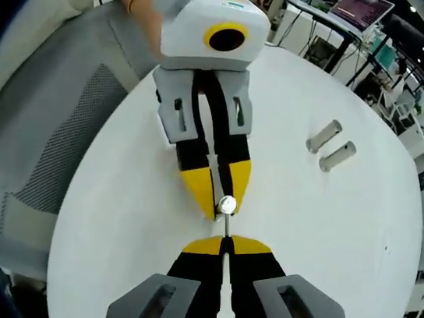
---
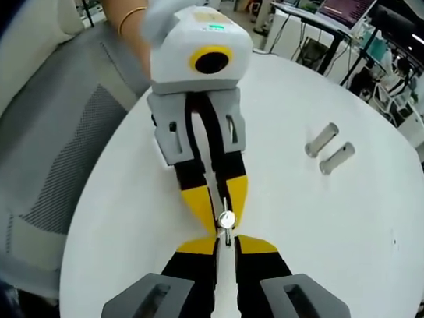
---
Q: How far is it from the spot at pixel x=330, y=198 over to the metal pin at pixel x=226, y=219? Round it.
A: About 19 cm
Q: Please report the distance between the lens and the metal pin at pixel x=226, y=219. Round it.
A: About 11 cm
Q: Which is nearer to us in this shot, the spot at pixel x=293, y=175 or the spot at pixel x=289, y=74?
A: The spot at pixel x=293, y=175
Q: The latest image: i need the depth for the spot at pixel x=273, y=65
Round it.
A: About 37 cm
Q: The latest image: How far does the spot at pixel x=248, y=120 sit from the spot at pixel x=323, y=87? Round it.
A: About 30 cm
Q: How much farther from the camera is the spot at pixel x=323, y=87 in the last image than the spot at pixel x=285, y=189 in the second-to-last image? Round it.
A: 16 cm
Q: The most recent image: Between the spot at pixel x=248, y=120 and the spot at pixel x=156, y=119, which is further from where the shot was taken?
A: The spot at pixel x=248, y=120
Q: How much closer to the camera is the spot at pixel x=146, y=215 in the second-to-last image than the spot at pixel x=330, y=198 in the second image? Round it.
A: 4 cm
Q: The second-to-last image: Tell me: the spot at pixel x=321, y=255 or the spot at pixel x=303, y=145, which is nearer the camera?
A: The spot at pixel x=321, y=255
